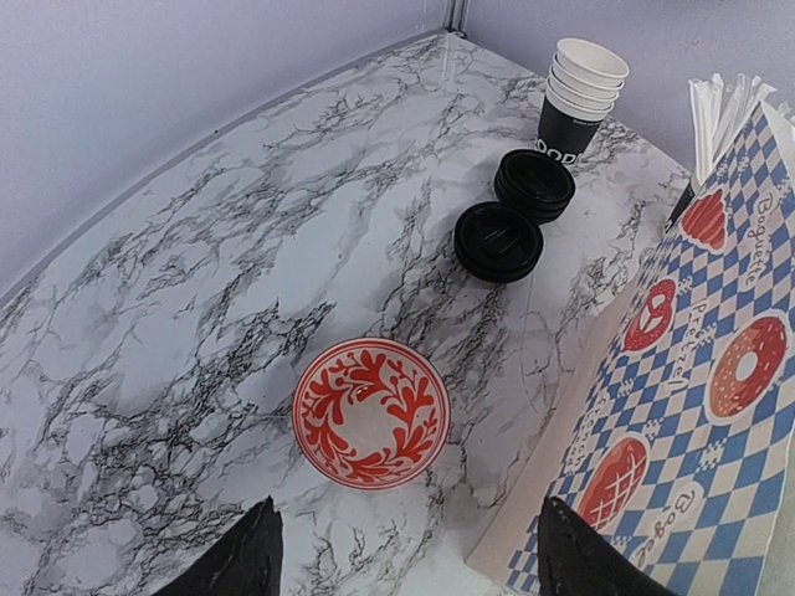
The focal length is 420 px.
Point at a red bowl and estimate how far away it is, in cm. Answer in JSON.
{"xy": [370, 404], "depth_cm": 34.0}
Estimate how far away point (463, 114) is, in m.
0.559
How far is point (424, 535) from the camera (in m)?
0.303
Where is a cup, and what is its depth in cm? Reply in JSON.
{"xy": [567, 124], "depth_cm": 44.5}
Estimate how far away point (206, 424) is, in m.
0.335
